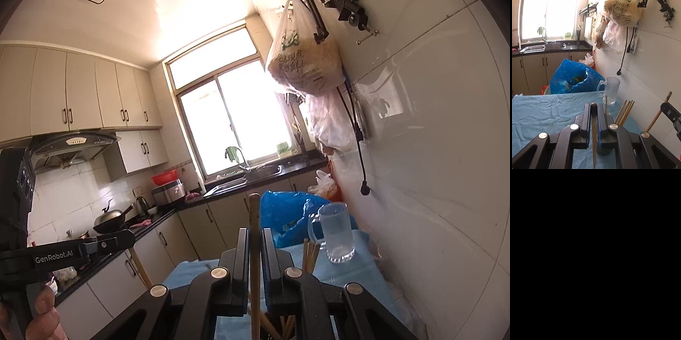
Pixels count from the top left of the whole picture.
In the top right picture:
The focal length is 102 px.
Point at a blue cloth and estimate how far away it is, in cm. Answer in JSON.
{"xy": [537, 115], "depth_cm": 45.2}
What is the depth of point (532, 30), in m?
1.585
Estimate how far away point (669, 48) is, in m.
0.367
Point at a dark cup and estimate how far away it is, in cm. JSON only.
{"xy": [604, 151], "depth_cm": 30.4}
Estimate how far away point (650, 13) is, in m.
0.418
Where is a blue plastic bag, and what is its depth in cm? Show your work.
Pixel: (575, 79)
Endpoints: (552, 77), (599, 73)
Apparent size = √((599 - 552)² + (77 - 73)²) = 47 px
Actual size ≈ 40.2 cm
Depth = focal length · actual size / apparent size = 102 · 40.2 / 47 = 87.2 cm
